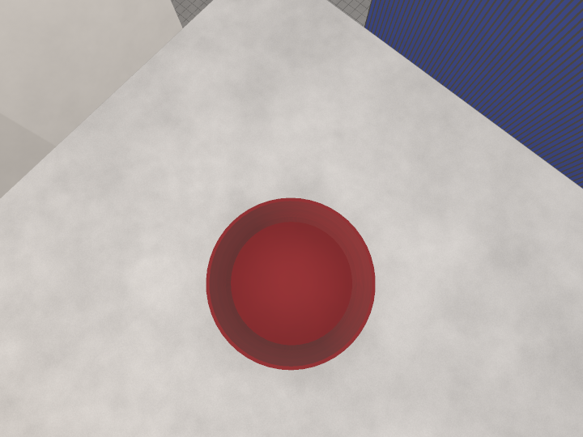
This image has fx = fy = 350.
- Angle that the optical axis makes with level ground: 79 degrees
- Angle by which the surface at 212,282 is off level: 85 degrees
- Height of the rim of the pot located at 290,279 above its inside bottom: 5.6 cm
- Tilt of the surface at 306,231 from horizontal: 0 degrees
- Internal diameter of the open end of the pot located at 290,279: 10.6 cm
